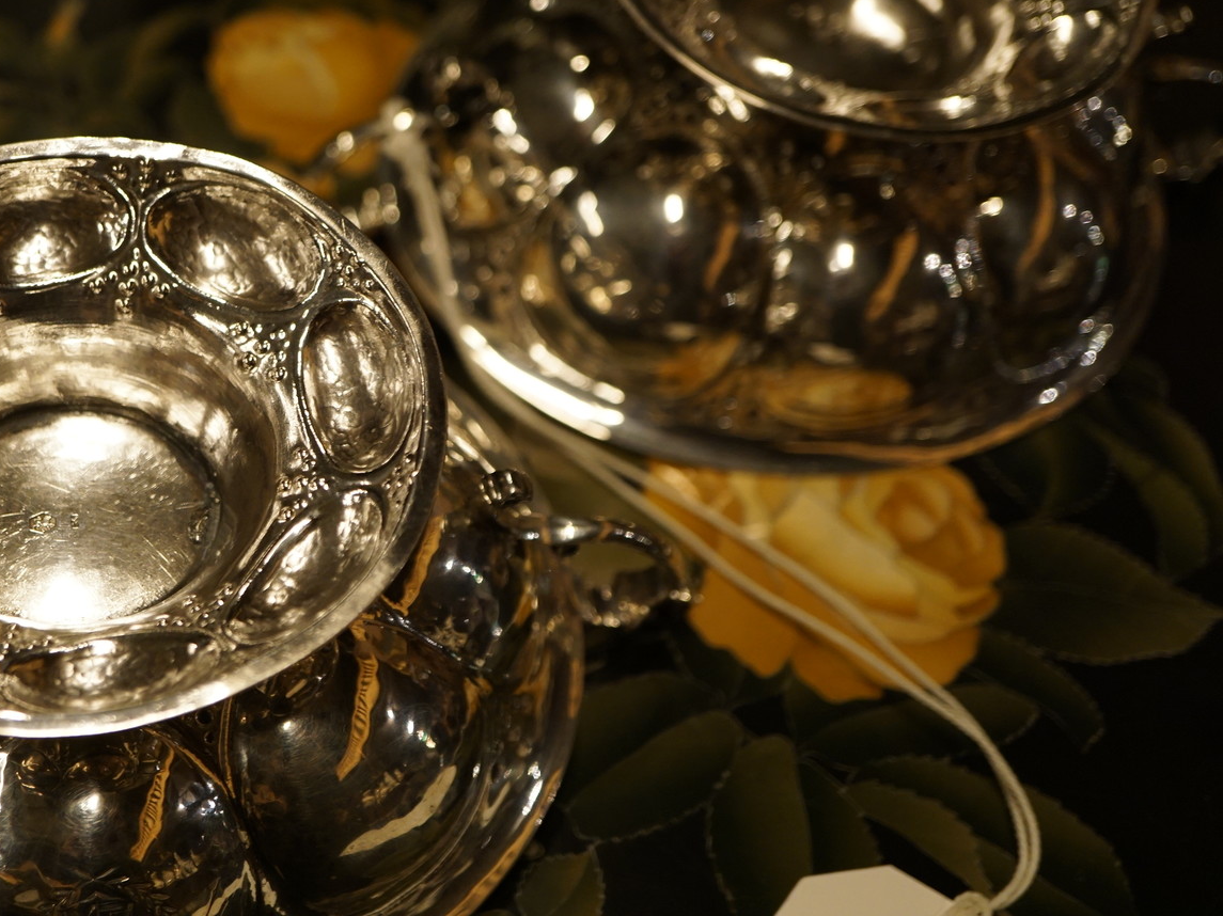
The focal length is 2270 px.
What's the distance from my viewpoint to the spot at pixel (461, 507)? 30.2 centimeters
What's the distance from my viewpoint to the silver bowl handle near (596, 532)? 30.9 centimeters
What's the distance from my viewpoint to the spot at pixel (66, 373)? 30.8 centimeters
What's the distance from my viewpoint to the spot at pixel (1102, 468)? 35.7 centimeters
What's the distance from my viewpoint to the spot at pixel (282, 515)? 28.9 centimeters
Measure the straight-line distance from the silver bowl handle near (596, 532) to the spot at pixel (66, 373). 7.5 centimeters
